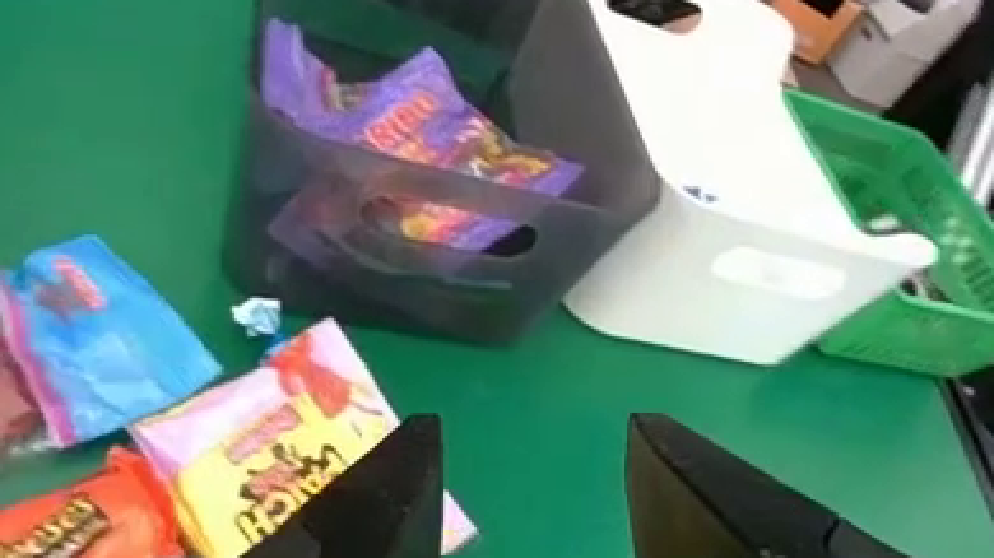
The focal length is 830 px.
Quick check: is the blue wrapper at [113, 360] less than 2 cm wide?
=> No.
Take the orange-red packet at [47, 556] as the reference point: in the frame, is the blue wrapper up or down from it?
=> Up.
